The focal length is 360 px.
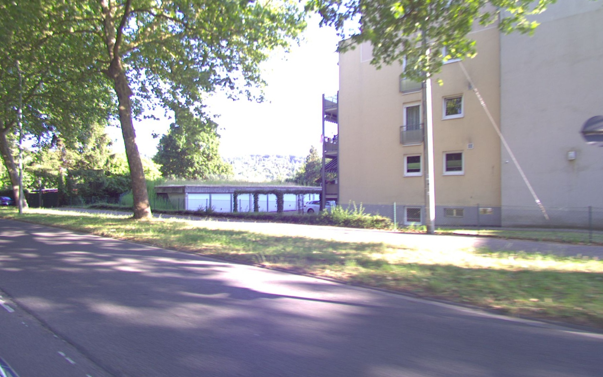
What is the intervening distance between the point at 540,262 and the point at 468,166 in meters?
11.9

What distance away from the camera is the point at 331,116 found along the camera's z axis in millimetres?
23315

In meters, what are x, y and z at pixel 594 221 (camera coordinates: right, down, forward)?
(10.83, 1.21, 13.91)

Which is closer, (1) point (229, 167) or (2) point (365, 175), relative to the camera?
(2) point (365, 175)

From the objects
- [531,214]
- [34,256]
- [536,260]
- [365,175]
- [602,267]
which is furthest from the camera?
[365,175]

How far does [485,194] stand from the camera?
17.2 meters

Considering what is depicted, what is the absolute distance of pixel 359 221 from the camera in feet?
50.9

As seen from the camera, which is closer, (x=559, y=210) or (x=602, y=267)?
(x=602, y=267)

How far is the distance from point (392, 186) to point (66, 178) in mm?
30950

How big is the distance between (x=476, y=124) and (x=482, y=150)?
49.8 inches

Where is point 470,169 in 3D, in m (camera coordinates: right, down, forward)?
(8.07, -0.90, 17.58)

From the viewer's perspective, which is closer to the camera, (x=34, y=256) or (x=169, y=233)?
(x=34, y=256)

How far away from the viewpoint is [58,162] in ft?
112

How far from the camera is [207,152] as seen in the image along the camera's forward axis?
182ft

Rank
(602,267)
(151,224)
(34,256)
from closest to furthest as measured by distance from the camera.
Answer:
(602,267) < (34,256) < (151,224)

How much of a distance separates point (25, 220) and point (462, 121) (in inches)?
851

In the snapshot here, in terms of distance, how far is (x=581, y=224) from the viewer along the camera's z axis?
14155 millimetres

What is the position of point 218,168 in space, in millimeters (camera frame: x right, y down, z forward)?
(-13674, -3221, 58027)

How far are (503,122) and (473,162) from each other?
2426 millimetres

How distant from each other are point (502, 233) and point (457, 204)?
470 centimetres

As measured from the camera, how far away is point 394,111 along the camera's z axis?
782 inches

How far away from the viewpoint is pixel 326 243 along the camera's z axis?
911 cm

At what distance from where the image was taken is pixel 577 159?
1421 cm
